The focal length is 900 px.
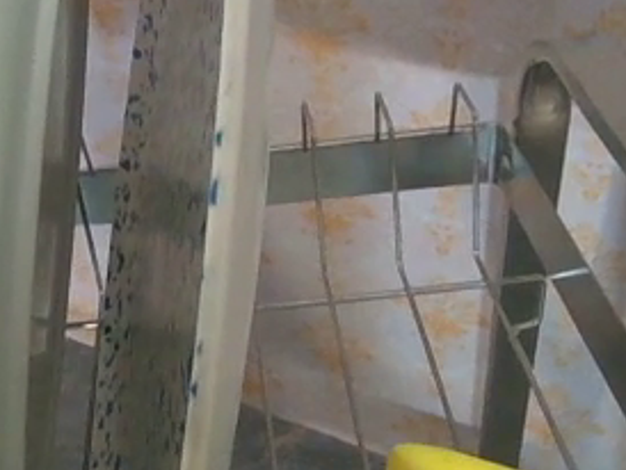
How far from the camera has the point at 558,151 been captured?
367 millimetres

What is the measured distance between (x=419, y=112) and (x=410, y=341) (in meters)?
0.174

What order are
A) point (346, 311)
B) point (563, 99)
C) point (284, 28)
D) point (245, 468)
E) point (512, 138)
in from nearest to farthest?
point (563, 99) < point (512, 138) < point (284, 28) < point (346, 311) < point (245, 468)

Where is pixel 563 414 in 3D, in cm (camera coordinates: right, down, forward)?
(14.6, 10.5, 57.1)

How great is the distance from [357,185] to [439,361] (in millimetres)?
240

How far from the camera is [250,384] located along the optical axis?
0.693 m

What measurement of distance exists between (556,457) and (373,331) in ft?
0.441

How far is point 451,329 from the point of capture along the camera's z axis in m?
0.566

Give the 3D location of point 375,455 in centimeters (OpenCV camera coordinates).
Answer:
(4.3, 15.8, 67.4)

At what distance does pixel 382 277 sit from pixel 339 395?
13.1 cm

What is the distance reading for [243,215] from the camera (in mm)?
99

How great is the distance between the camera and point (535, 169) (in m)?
0.376

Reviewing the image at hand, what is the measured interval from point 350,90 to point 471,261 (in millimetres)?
123

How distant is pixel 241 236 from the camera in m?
0.099

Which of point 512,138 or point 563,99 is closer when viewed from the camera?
point 563,99

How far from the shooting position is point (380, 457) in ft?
2.209

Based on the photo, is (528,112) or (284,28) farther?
(284,28)

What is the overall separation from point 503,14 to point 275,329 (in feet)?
0.986

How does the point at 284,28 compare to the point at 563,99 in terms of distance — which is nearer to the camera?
the point at 563,99

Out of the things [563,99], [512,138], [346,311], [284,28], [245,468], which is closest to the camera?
[563,99]

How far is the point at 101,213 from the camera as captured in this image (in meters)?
0.361

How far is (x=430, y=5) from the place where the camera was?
1.412 ft

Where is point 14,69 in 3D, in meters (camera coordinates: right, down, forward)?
(-0.042, -0.023, 0.122)
